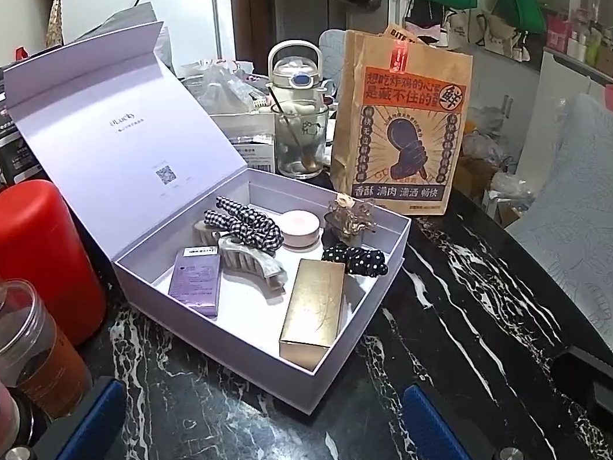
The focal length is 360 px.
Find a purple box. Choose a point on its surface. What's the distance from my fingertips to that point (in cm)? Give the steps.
Where the fingertips would meet: pixel (260, 373), depth ≈ 13.1 cm
Purple box: pixel (196, 273), depth ≈ 36.7 cm
Ahead = object depth - fingertip depth = 36.7 - 13.1 = 23.6 cm
Right of the fingertips ≈ -6.7 cm
Down from the fingertips ≈ -4.1 cm
Distance = √(ahead² + right² + down²) = √(23.6² + (-6.7)² + (-4.1)²) = 24.9 cm
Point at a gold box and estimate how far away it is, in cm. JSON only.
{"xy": [311, 307], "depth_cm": 29.6}
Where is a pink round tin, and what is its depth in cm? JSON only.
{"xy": [298, 227], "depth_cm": 40.7}
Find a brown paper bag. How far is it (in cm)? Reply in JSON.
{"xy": [398, 130], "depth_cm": 37.7}
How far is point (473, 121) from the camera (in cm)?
174.1
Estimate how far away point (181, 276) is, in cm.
36.5
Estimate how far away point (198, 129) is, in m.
0.419
